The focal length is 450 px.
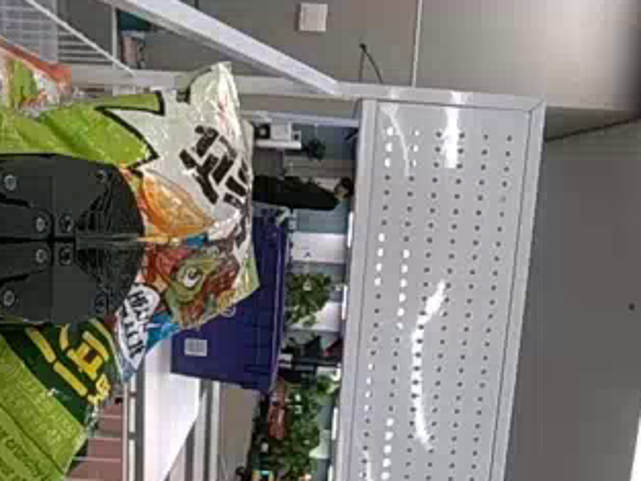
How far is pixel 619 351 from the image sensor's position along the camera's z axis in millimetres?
2047

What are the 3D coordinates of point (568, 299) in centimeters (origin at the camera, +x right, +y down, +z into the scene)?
(133.4, 32.2, 247.0)

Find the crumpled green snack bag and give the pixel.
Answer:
(3, 410)

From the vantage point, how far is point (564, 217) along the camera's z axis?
8.511 feet

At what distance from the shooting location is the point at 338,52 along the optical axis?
80.74 inches

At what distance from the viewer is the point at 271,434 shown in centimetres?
813.7

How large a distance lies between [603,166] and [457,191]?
2.24 metres

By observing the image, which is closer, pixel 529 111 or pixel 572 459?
pixel 529 111

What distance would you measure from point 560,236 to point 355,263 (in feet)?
8.22

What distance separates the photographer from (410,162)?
1.536ft

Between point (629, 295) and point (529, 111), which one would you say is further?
point (629, 295)

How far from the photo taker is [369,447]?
506mm

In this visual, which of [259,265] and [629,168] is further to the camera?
[629,168]

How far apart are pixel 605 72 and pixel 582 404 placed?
157.8 centimetres

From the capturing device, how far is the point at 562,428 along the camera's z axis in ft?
7.82

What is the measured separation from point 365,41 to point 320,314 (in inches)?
288.78

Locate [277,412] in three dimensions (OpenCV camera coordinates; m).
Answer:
(-0.819, 3.232, 8.279)

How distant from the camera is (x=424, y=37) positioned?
2.05m
